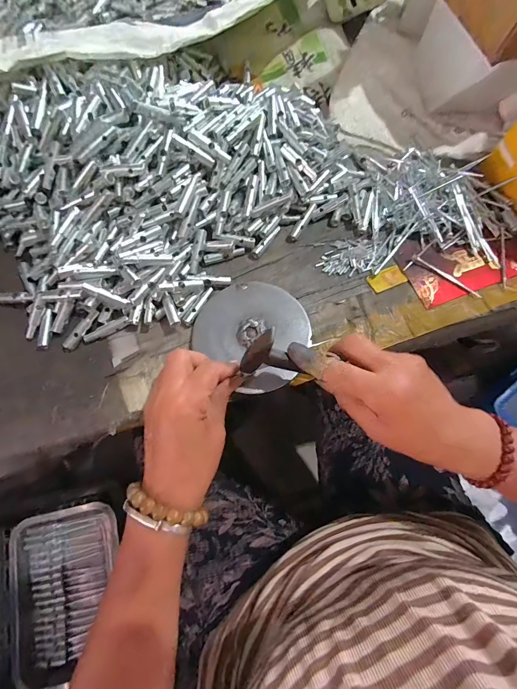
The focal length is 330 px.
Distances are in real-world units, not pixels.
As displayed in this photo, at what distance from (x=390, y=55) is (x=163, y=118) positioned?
425 millimetres

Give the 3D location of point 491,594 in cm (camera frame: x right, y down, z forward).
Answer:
(17.7, 19.0, 25.0)

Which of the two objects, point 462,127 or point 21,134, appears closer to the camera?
point 21,134

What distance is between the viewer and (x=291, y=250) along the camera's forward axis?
16.07 inches

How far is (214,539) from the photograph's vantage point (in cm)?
42.9

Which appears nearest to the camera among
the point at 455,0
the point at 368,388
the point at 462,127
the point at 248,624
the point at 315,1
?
the point at 368,388

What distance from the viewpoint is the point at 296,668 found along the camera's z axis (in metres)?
0.251

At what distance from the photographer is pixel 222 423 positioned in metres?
0.306

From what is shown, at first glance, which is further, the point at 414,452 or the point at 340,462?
the point at 340,462

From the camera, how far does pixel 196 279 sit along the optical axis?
1.219 feet

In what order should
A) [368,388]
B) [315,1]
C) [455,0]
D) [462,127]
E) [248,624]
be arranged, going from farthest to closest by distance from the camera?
[315,1], [462,127], [455,0], [248,624], [368,388]

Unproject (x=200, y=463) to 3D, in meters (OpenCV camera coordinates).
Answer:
(-0.050, 0.102, 0.281)

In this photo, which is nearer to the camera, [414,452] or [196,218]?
[414,452]

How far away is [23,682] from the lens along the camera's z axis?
0.538 metres

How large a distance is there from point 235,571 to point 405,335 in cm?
35.8

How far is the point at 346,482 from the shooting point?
0.479 meters

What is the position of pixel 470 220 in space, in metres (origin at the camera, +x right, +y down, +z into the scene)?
(0.260, -0.152, 0.403)

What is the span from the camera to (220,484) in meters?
0.469

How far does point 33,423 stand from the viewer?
33.3 centimetres

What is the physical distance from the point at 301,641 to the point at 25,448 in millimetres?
303

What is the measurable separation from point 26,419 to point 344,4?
734 millimetres

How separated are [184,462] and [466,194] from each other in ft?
1.491

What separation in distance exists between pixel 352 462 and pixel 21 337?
1.487 feet
